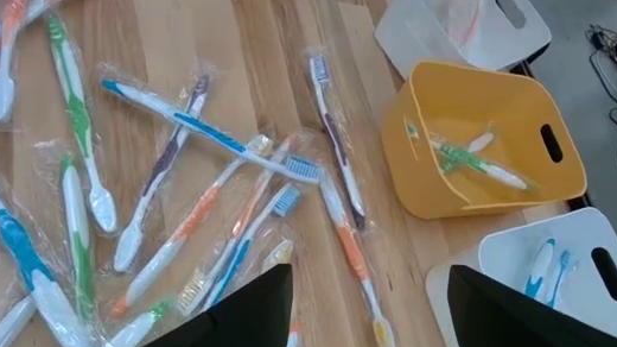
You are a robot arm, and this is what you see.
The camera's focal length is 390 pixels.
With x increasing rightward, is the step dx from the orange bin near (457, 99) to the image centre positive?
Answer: no
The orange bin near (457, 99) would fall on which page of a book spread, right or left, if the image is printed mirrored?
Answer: left
